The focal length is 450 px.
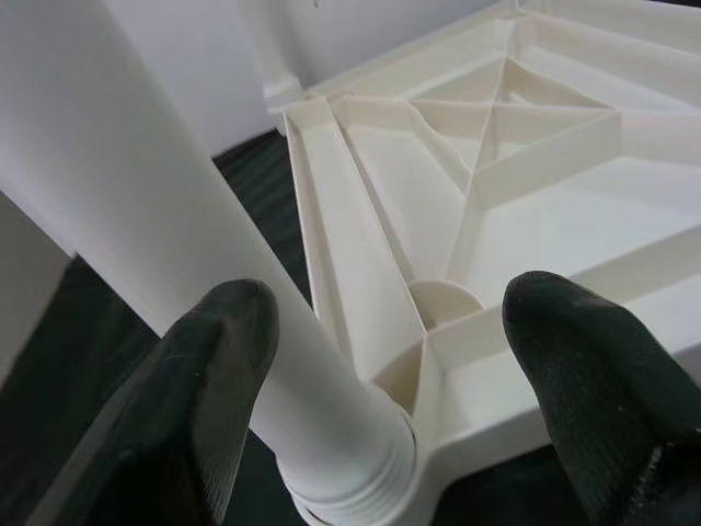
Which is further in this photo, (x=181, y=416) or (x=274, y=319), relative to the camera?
(x=274, y=319)

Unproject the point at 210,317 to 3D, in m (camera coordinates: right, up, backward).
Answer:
(-0.024, -0.009, -0.076)

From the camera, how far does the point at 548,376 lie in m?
0.08

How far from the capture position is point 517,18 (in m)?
0.36

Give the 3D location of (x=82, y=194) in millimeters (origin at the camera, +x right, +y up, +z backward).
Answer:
(-50, 13, -82)

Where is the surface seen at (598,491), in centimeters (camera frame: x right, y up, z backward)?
(3.7, -3.4, -6.6)

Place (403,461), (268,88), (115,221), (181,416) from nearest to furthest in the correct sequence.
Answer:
(181,416), (115,221), (403,461), (268,88)

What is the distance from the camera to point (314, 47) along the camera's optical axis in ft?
1.57

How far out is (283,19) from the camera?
18.16 inches

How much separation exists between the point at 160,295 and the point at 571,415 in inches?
3.25

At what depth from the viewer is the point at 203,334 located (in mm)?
71

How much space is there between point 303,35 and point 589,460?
49.5cm

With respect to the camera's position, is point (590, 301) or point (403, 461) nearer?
point (590, 301)

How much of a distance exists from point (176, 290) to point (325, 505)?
7.5cm

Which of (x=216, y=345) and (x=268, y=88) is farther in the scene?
(x=268, y=88)

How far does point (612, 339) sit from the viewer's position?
0.216ft

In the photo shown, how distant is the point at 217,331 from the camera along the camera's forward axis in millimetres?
72

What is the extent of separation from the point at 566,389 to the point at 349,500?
76 millimetres

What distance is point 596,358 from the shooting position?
0.07 metres

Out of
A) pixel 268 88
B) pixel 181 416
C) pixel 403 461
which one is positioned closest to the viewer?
pixel 181 416

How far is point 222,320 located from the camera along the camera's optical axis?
0.08 m
